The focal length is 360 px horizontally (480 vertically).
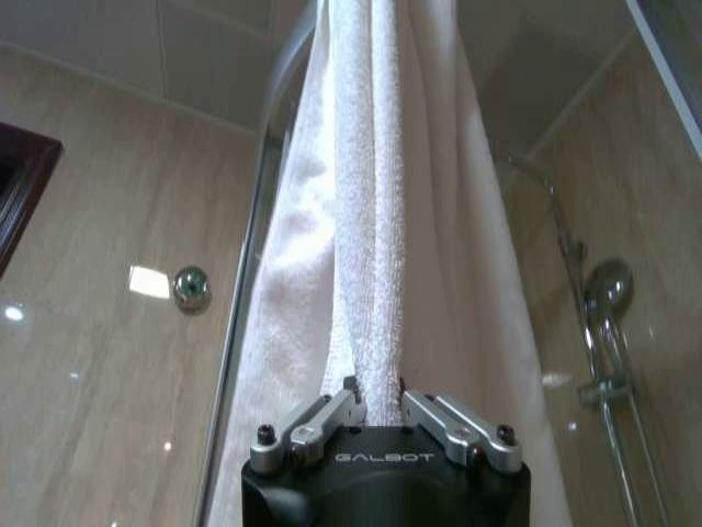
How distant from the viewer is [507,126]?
1028 millimetres

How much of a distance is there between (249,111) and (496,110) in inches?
30.43

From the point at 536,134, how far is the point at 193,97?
1.062 meters

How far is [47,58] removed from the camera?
42.10 inches

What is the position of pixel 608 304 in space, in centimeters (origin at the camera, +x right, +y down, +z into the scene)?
(56.5, 6.1, 78.6)

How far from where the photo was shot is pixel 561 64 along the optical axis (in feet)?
2.938

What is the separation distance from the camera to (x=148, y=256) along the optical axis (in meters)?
0.970

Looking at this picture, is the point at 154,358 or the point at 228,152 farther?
the point at 228,152

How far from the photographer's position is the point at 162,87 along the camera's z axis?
1.121 meters

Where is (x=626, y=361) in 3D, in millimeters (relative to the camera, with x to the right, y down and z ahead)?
(582, 149, 753)

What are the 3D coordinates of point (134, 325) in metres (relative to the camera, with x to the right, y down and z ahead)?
(-0.558, 0.109, 0.901)

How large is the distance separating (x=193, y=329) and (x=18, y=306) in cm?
38.3

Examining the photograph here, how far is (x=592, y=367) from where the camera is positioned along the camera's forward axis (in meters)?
0.798

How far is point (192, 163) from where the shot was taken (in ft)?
3.638

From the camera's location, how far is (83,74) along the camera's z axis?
1092mm

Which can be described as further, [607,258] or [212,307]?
[212,307]

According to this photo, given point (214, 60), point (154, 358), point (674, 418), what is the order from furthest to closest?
point (214, 60) > point (154, 358) > point (674, 418)

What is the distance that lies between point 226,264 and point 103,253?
1.009 feet

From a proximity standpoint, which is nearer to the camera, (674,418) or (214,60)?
(674,418)

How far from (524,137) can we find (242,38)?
836 mm

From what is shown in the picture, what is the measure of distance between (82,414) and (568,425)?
1176mm

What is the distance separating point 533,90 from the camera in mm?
949

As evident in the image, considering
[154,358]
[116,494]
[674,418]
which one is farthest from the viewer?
[154,358]
